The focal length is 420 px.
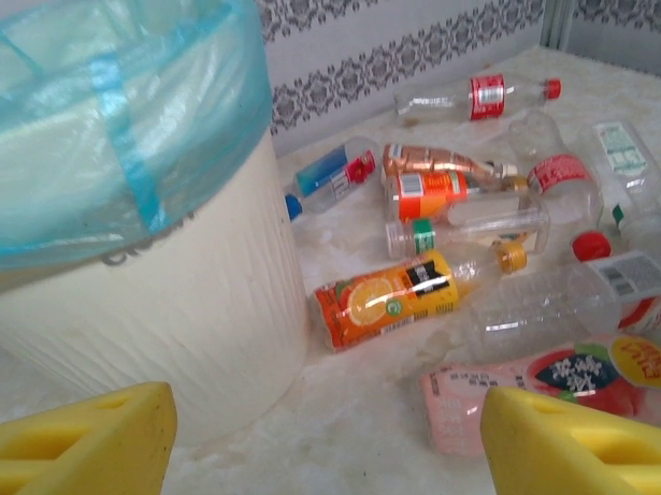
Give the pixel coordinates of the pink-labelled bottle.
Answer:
[547, 388]

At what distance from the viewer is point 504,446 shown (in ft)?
0.274

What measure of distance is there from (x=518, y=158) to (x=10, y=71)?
1.861 feet

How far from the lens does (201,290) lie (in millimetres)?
248

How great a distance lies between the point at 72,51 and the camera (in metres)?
0.347

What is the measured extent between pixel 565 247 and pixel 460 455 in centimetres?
24.2

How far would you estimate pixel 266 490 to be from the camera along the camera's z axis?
1.078ft

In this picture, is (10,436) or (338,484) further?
(338,484)

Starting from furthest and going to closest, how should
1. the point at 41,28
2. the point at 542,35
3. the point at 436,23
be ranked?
the point at 542,35 → the point at 436,23 → the point at 41,28

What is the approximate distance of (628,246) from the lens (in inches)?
16.57

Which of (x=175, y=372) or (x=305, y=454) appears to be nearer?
(x=175, y=372)

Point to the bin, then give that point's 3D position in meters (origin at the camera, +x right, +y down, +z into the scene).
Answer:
[149,302], at (-0.099, 0.030, 0.230)

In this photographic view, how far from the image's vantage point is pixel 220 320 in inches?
10.74

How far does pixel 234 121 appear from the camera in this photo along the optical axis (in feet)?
0.711

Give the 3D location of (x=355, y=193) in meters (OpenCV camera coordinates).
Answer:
(0.033, -0.073, 0.576)

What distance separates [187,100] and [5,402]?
0.435 metres

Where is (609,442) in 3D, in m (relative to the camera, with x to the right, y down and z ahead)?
(0.048, 0.033, 0.071)

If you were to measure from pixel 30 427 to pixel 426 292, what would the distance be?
0.337 meters

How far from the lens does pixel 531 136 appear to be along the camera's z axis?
0.555m
